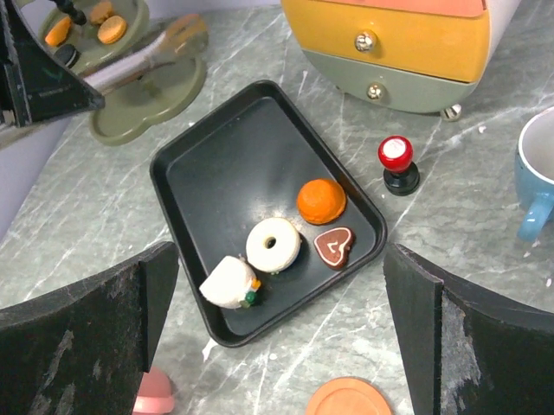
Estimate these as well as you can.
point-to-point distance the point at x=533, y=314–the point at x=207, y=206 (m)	0.499
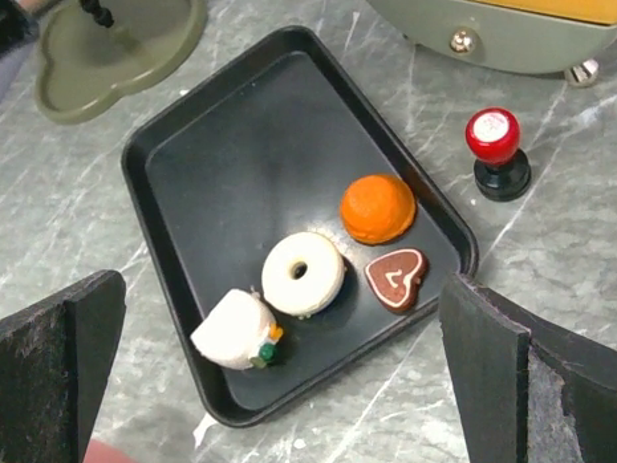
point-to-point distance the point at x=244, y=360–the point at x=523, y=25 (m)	0.319
